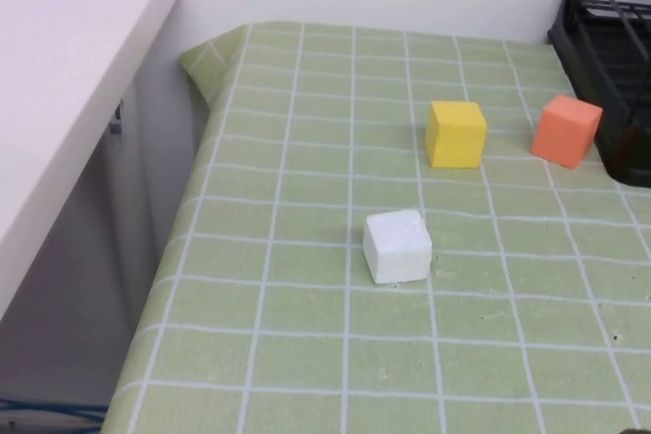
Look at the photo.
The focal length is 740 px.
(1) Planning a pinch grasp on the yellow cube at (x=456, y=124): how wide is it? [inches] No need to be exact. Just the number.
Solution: 2
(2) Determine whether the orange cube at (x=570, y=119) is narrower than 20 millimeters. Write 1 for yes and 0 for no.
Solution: 0
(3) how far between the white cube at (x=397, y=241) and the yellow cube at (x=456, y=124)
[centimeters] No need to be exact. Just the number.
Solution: 15
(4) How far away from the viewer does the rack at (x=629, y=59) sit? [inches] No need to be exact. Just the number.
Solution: 28
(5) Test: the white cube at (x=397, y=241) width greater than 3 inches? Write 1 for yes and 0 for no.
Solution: 0
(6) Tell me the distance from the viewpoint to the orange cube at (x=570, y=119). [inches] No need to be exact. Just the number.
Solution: 22
